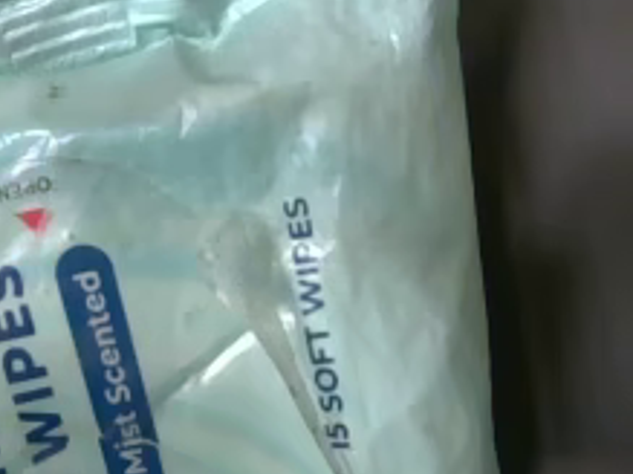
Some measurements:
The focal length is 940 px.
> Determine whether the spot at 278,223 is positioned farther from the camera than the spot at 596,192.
no
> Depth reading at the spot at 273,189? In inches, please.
3.0
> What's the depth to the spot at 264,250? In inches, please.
3.0
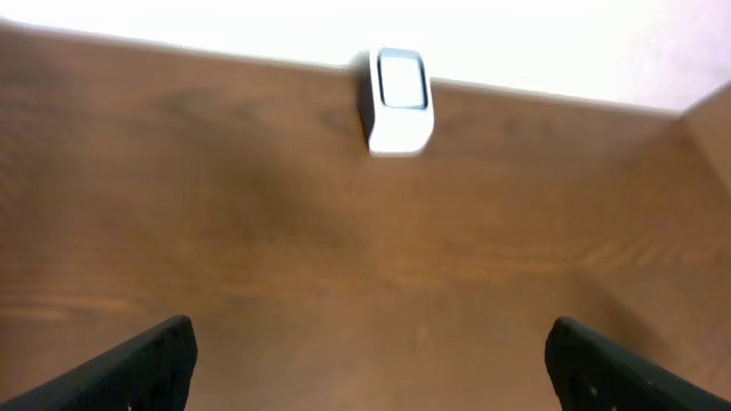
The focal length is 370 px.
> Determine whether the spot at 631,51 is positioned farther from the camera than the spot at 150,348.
yes
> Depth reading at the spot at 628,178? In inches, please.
28.7
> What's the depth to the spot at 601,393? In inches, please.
2.9
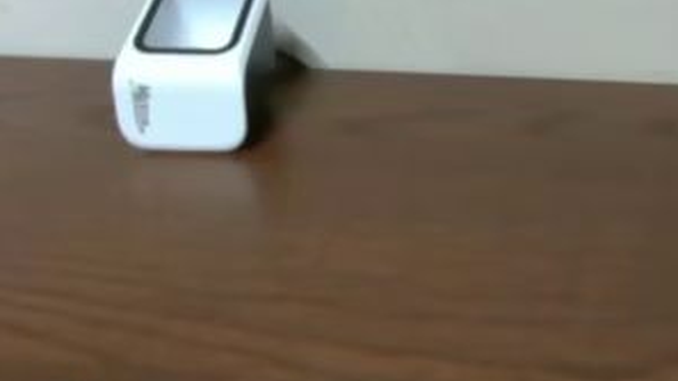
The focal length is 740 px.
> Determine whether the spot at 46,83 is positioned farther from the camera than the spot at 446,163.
yes
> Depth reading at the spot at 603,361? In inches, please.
12.5
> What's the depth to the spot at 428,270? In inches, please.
15.2
